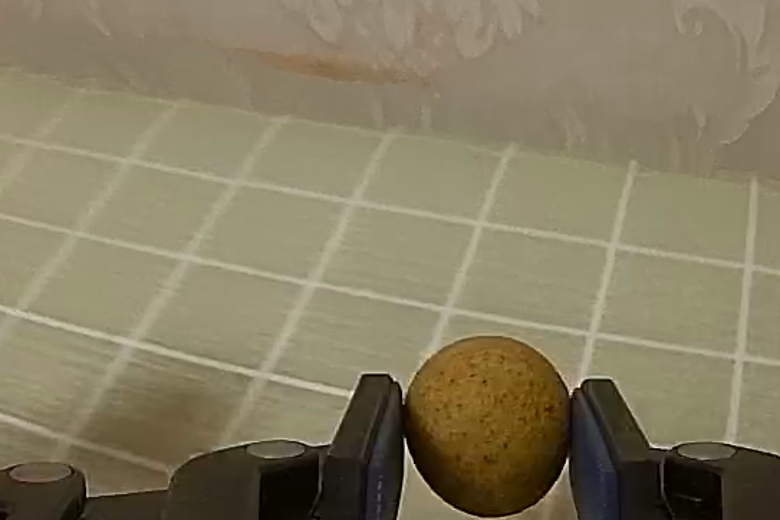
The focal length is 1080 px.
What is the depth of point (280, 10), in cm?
36.3
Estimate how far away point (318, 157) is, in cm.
33.2
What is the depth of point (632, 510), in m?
0.099
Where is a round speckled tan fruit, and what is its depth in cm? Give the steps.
Location: (489, 424)
Opposite edges: (487, 336), (487, 517)
Apparent size = 517 - 336 = 181 px
Physical size ~ 2.4 cm
Depth = focal length * physical size / apparent size = 1080 * 2.4 / 181 = 14.3 cm
